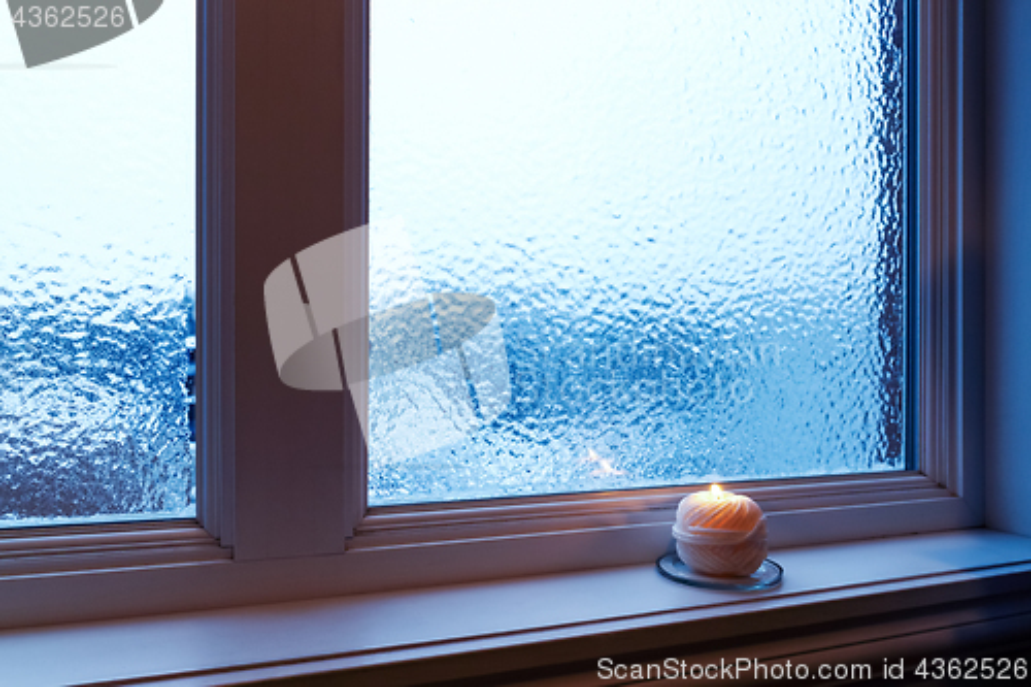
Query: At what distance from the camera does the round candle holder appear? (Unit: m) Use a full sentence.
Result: Looking through the camera, the round candle holder is about 0.663 meters away.
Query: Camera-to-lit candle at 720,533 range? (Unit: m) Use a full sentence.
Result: The camera's distance to the lit candle at 720,533 comes out to 0.661 meters.
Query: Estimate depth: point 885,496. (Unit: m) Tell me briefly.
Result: The camera depth at point 885,496 is 0.834 meters.
